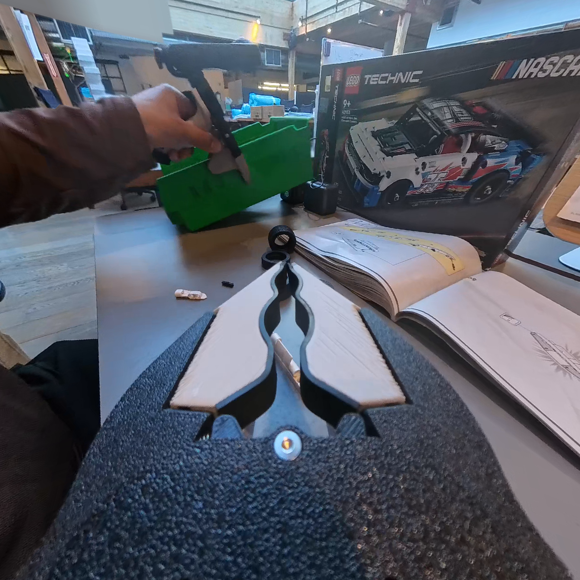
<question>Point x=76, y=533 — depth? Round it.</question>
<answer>4 centimeters</answer>
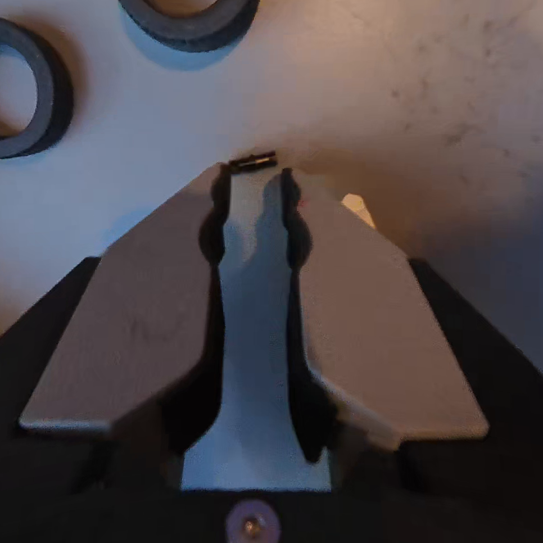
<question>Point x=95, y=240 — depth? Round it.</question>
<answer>16 centimeters</answer>
